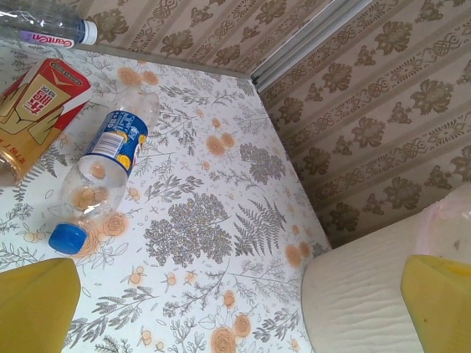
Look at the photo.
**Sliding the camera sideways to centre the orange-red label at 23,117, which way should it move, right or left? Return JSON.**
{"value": "left"}

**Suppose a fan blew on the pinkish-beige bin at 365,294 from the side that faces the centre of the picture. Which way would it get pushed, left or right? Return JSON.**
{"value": "right"}

